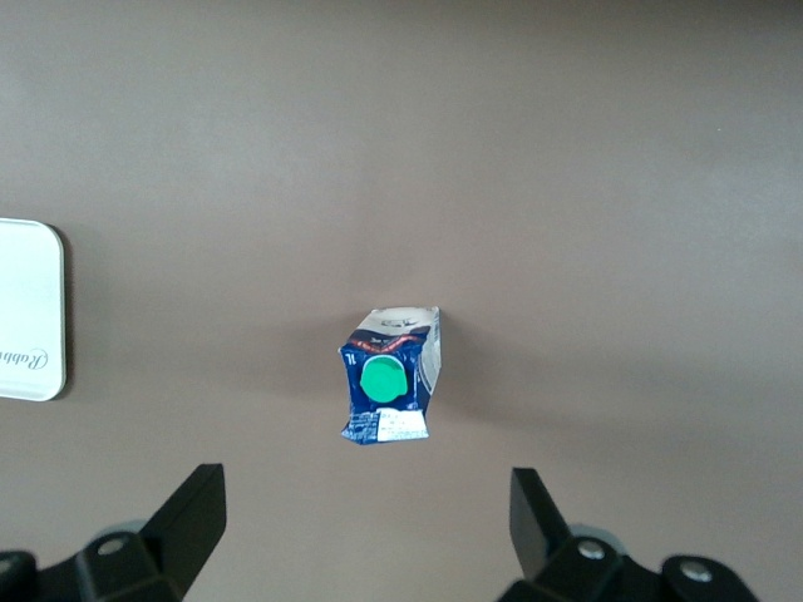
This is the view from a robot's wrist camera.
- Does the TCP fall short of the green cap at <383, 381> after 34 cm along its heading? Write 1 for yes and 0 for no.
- 0
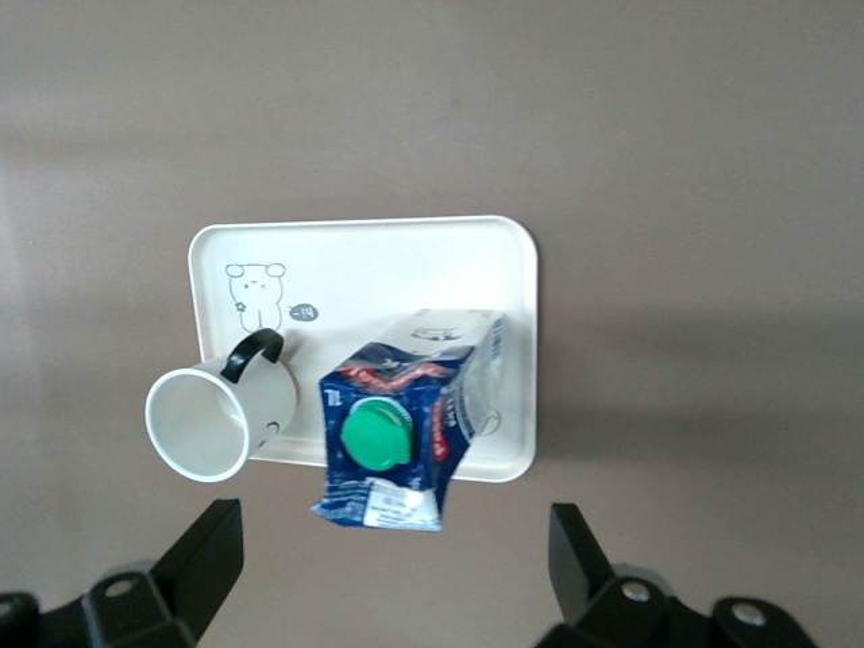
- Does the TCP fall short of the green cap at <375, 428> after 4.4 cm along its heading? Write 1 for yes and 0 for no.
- 1
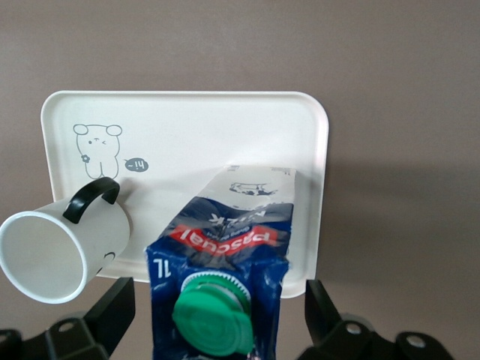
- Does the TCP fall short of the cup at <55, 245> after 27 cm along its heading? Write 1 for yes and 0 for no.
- 0
